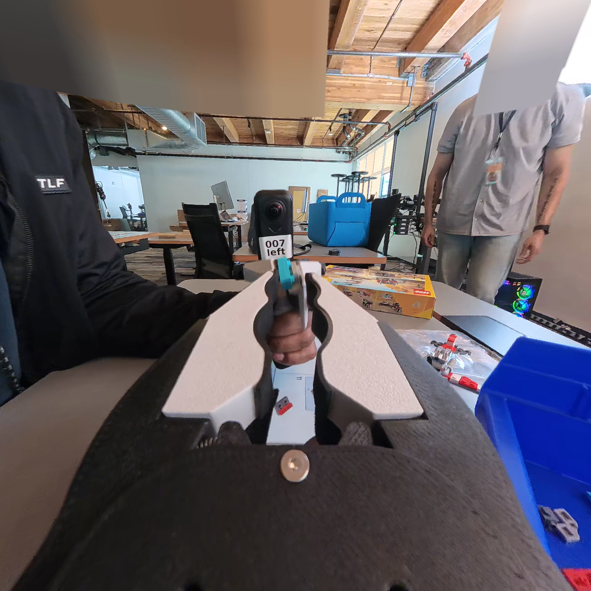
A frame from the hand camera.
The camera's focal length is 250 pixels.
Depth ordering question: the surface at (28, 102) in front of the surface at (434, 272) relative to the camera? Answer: Yes.
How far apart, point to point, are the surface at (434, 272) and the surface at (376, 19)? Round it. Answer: 11 ft.
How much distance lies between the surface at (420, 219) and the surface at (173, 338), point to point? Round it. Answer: 9 ft.
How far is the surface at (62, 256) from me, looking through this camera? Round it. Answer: 1 ft.
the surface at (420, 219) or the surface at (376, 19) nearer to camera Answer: The surface at (420, 219).
